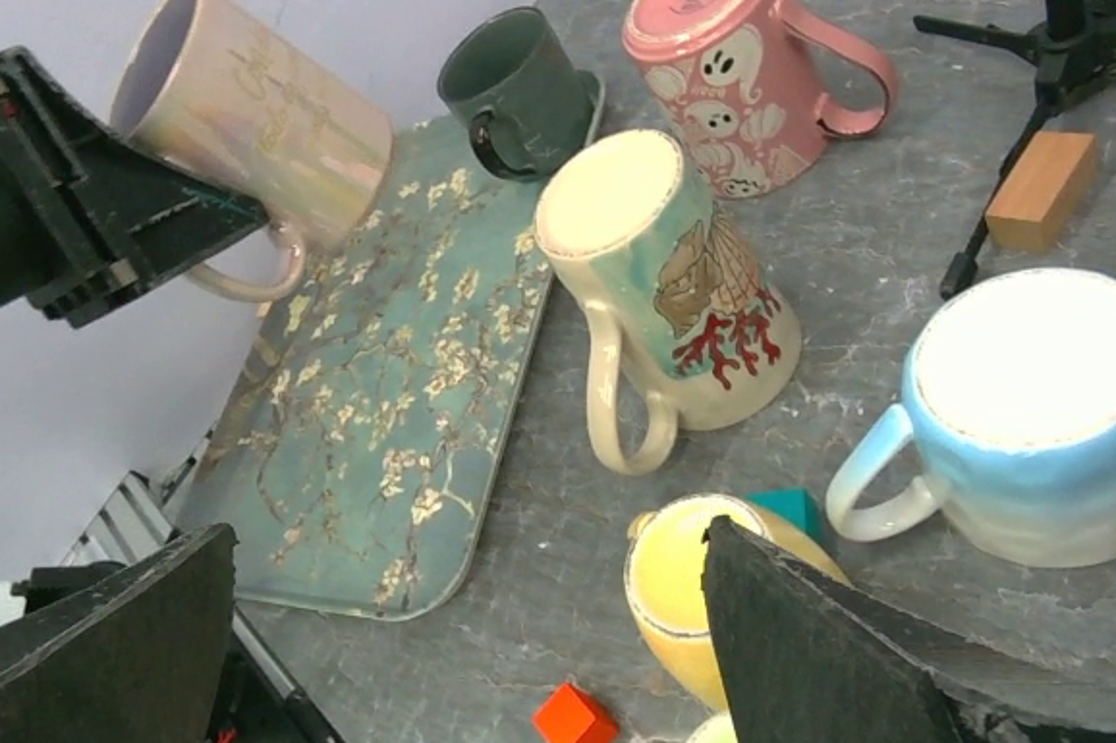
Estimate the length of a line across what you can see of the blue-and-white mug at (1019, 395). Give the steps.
Real size ≈ 11.1 cm
Endpoints: (997, 556), (1038, 269)
Size in the image = sqrt((1038 - 997)^2 + (556 - 269)^2) = 290 px
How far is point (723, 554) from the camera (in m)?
0.136
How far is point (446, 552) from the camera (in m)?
0.505
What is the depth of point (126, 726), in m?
0.102
